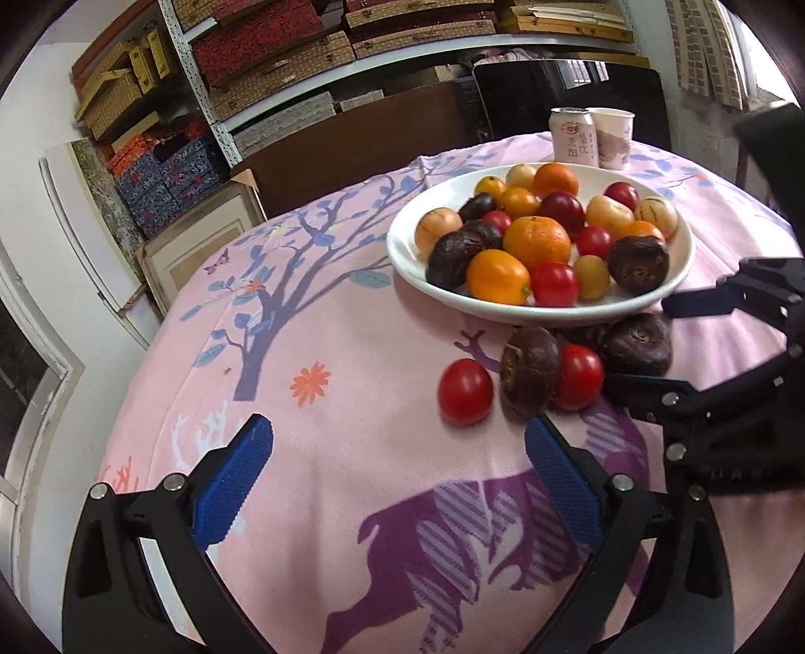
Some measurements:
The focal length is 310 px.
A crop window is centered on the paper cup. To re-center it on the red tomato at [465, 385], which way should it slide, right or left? left
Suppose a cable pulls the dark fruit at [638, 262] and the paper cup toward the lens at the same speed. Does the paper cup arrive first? no
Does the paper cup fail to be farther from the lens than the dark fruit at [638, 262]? no
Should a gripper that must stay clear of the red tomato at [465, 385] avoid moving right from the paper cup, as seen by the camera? no
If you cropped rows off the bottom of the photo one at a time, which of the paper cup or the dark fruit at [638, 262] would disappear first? the dark fruit
